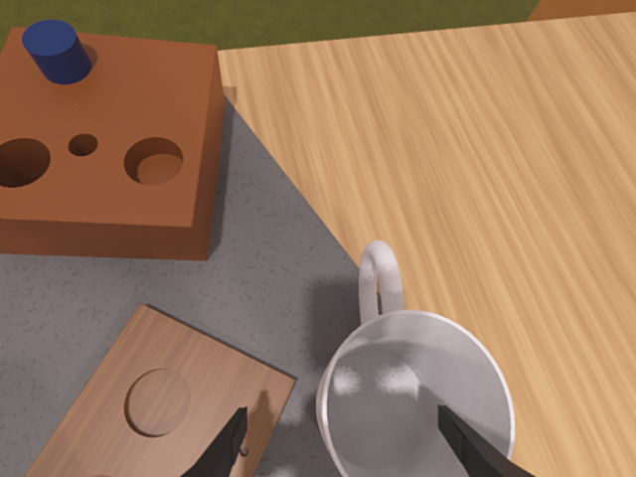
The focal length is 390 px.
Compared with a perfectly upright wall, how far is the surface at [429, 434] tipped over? ~6 degrees
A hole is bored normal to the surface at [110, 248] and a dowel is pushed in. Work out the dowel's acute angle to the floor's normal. ~90 degrees
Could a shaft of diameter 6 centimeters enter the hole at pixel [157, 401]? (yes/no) no
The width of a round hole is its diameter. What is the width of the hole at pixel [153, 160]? ~3 centimeters
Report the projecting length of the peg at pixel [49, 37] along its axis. ~2 centimeters
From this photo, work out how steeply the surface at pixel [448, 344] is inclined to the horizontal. ~86 degrees
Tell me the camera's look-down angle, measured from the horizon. ~66 degrees
